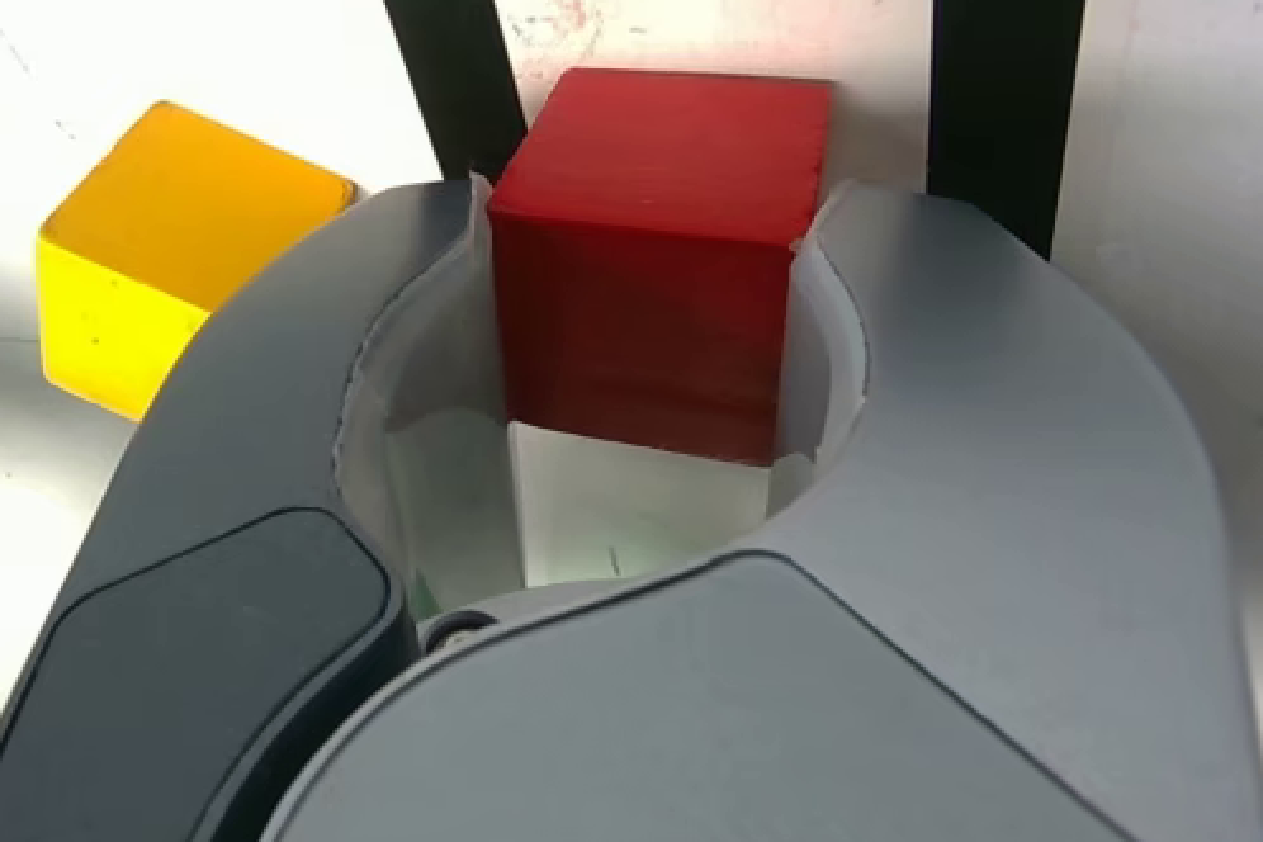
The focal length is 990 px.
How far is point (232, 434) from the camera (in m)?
0.084
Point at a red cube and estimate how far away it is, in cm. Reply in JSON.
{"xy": [655, 199], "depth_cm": 11.9}
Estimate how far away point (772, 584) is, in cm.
6.2
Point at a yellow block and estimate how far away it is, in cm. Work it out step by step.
Pixel: (194, 204)
Opposite edges: (43, 366), (262, 144)
Apparent size = √((262 - 43)² + (366 - 144)²) = 312 px
Physical size ≈ 5.6 cm
Distance from the camera = focal length · physical size / apparent size = 990 · 5.6 / 312 = 17.8 cm
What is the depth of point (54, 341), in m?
0.174
